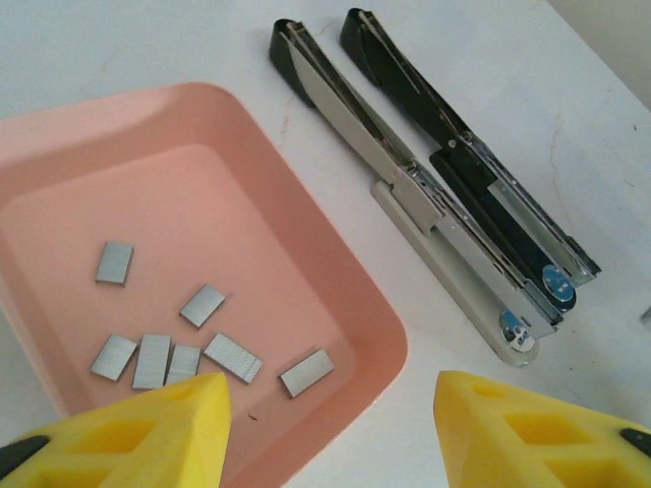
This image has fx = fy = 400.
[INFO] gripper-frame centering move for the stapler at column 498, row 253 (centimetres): right 10.5, down 4.2
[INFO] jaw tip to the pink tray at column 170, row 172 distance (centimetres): 17.6
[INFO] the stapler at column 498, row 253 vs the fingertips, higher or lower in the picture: higher
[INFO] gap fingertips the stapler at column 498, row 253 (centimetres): 19.1
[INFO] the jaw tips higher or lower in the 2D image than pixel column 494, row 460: higher
